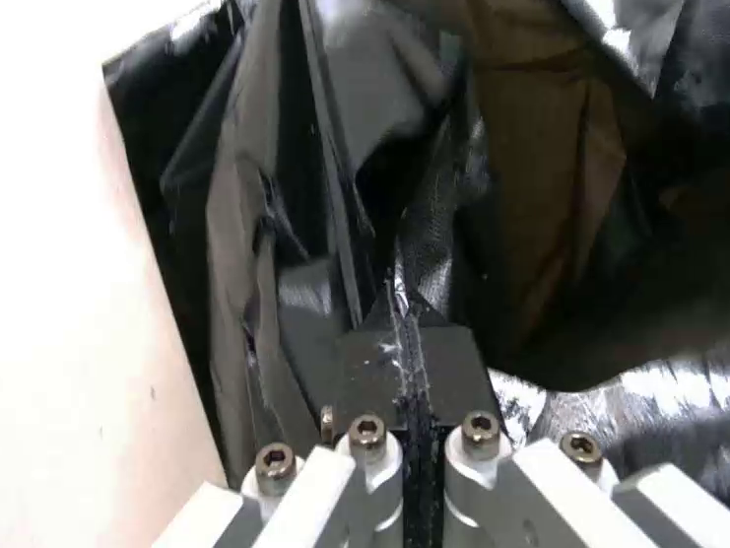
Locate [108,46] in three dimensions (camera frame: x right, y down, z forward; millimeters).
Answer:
(-166, -111, 310)

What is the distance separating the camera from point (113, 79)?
0.308 meters

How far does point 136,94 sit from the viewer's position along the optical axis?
12.32 inches

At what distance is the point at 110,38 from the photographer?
1.018ft

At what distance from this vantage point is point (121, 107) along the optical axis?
31.2 cm

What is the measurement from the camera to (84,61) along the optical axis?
0.985 feet

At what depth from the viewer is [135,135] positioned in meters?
0.318

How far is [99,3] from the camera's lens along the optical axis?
30.5cm

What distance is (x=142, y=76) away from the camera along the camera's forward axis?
311 mm

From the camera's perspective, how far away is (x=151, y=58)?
1.009ft
